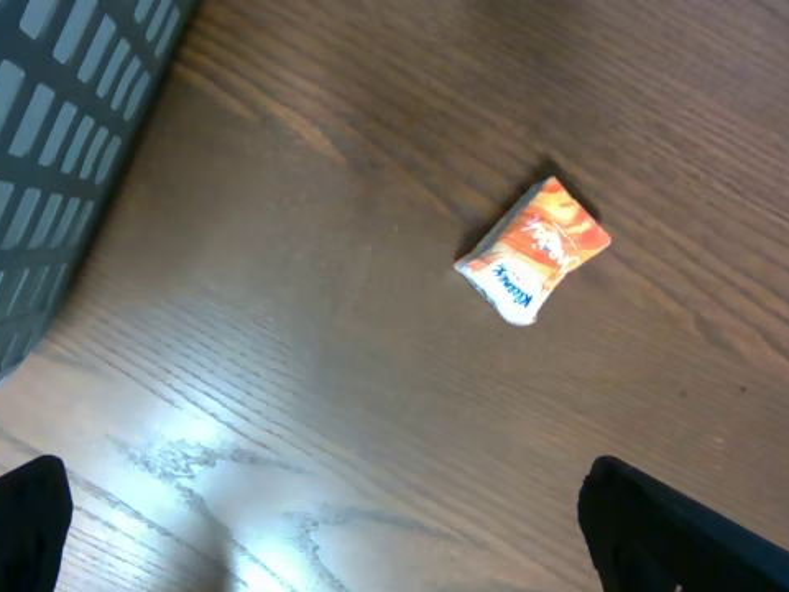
> Is the orange snack packet at 546,237 closer to the image's left edge than to its right edge?
no
> To keep the orange snack packet at 546,237 in the shot while discarding one half, right or left, which half goes?
left
